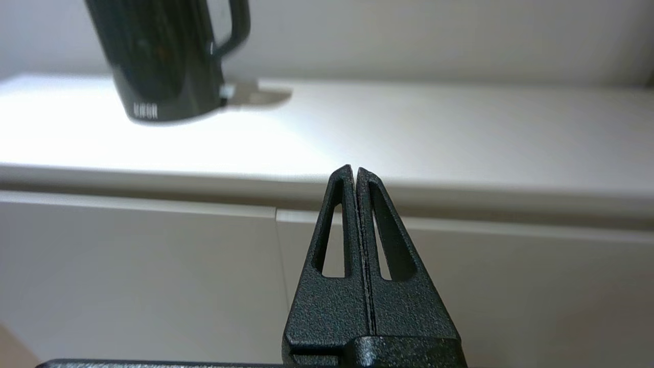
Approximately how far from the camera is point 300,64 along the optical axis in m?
0.566

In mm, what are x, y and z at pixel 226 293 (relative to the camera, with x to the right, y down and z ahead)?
(-143, 147, 465)

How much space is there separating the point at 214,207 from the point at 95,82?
41.4cm

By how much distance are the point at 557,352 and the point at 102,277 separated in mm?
658

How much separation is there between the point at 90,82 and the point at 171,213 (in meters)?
0.390

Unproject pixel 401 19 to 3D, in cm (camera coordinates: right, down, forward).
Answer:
(11.2, -25.8, 50.3)

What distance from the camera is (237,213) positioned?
379mm

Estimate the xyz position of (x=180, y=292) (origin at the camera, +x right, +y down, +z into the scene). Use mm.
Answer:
(-213, 149, 475)

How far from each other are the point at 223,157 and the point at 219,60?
15.3cm

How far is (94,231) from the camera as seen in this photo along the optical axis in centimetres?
42.1

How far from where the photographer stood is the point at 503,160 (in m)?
0.373

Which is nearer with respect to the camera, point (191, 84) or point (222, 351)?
point (191, 84)

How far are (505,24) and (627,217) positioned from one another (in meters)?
0.314

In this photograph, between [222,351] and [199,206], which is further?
[222,351]

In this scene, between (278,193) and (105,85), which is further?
(105,85)

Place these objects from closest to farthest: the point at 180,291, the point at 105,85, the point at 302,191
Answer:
the point at 302,191 < the point at 180,291 < the point at 105,85

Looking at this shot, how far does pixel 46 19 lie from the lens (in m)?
0.600

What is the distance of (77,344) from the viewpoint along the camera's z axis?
0.599m

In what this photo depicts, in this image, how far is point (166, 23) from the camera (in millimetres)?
385

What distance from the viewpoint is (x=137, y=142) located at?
16.61 inches

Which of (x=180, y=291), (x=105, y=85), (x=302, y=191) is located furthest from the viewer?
(x=105, y=85)

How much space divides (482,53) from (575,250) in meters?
0.321

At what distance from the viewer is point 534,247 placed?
35.7 centimetres
